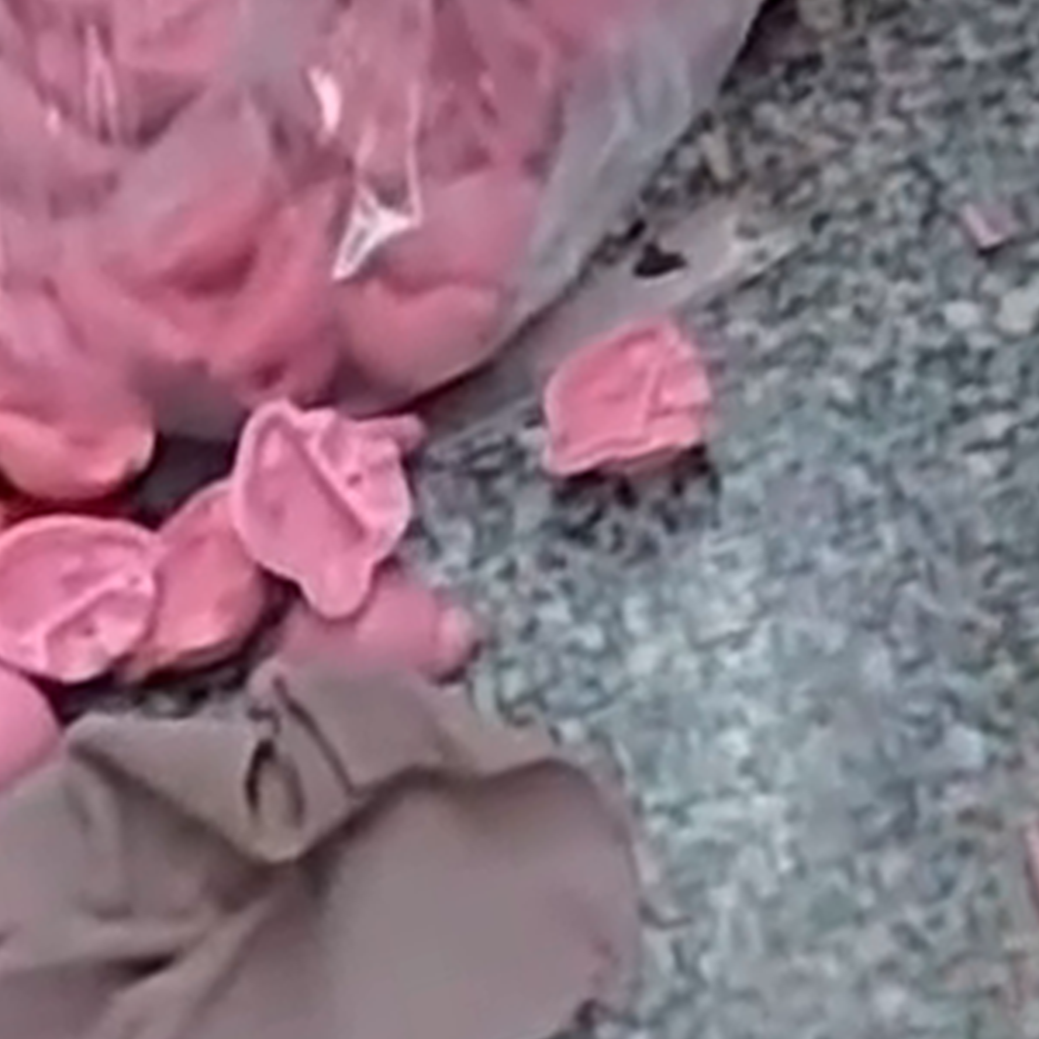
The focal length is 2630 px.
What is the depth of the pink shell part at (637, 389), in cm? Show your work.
Opposite edges: (542, 398), (713, 398)
Physical size ~ 3.1 cm
Size in the image = 713 - 542 = 171 px
Distance from the camera = focal length * physical size / size in the image = 2630 * 3.1 / 171 = 47.7 cm
